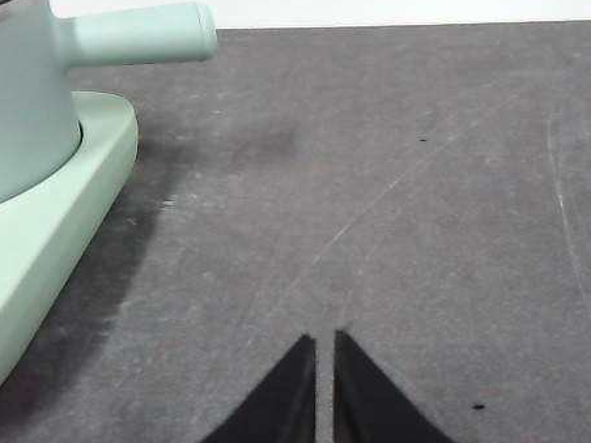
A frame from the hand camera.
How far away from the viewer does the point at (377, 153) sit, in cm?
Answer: Looks like 43.0 centimetres.
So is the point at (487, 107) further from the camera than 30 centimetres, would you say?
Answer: yep
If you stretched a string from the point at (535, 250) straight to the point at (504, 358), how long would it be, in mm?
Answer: It's about 88 millimetres.
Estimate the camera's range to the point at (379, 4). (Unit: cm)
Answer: The point at (379, 4) sits about 67.1 centimetres away.
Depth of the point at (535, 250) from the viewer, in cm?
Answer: It's 32.9 centimetres away.
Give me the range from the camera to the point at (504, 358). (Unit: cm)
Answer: The depth is 26.6 centimetres.
